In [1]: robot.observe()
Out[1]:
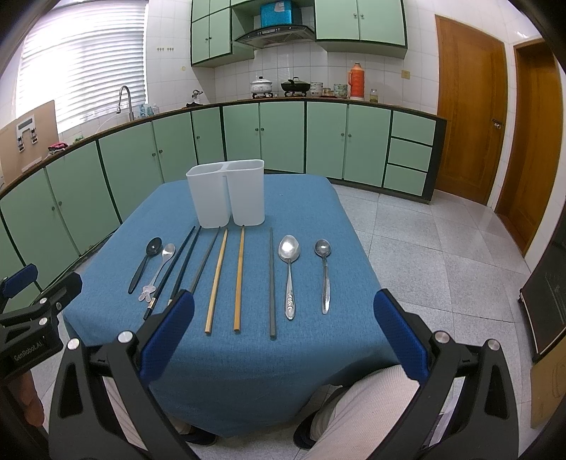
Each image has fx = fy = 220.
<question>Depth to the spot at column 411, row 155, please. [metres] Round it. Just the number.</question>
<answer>1.47</answer>
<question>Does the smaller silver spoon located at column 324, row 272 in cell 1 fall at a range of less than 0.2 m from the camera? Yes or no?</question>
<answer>No.</answer>
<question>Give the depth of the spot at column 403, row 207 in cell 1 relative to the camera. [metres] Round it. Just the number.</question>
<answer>1.56</answer>
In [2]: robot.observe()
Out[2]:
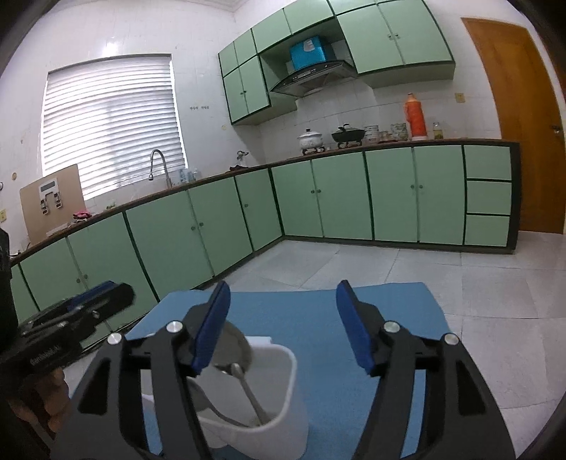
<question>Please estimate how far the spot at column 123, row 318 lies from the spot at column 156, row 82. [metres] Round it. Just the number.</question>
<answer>2.11</answer>
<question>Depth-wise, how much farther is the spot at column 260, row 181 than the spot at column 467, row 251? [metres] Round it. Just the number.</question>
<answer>0.83</answer>
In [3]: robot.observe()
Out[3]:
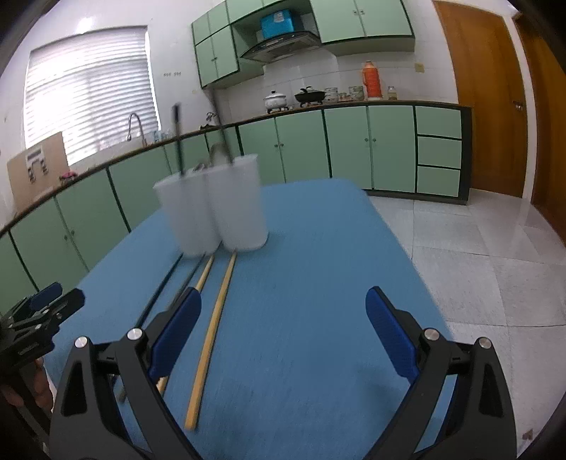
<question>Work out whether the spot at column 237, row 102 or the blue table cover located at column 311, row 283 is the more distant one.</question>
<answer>spot at column 237, row 102</answer>
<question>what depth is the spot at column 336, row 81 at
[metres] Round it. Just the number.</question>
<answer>1.75</answer>
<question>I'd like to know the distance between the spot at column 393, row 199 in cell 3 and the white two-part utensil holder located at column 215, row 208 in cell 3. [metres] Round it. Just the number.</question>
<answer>1.61</answer>
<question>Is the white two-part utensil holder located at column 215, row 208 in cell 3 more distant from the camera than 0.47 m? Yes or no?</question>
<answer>No.</answer>
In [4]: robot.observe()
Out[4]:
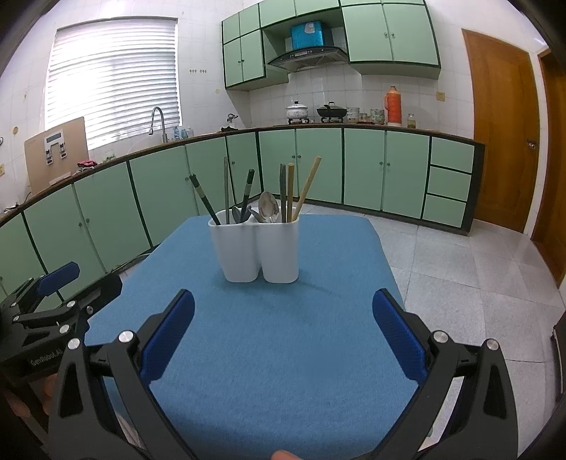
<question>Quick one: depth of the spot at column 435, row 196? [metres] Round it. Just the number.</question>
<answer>1.39</answer>
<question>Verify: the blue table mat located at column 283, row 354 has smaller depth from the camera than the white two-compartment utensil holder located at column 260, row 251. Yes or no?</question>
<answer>Yes.</answer>
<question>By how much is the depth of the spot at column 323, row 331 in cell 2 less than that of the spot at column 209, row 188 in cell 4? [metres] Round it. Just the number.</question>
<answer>1.47</answer>
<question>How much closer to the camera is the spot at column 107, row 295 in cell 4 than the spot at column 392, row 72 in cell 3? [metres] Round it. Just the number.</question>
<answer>1.32</answer>
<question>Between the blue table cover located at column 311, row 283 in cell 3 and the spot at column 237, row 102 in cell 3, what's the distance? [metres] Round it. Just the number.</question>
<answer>2.87</answer>
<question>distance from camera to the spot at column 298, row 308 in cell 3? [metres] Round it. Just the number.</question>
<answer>0.20</answer>
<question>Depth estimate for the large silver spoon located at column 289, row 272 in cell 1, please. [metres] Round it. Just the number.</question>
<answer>0.32</answer>
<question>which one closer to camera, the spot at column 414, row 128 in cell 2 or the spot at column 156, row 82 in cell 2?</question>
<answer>spot at column 414, row 128 in cell 2</answer>
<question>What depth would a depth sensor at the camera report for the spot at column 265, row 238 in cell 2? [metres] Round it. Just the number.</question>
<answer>2.03</answer>
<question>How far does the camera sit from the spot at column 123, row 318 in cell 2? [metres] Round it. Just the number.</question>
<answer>1.05</answer>
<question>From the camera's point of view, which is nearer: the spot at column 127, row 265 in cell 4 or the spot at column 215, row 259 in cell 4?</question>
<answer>spot at column 215, row 259 in cell 4</answer>
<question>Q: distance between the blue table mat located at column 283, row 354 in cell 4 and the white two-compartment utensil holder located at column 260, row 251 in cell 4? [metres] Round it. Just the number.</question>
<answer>0.17</answer>
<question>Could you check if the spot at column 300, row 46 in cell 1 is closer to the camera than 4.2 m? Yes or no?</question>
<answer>Yes.</answer>
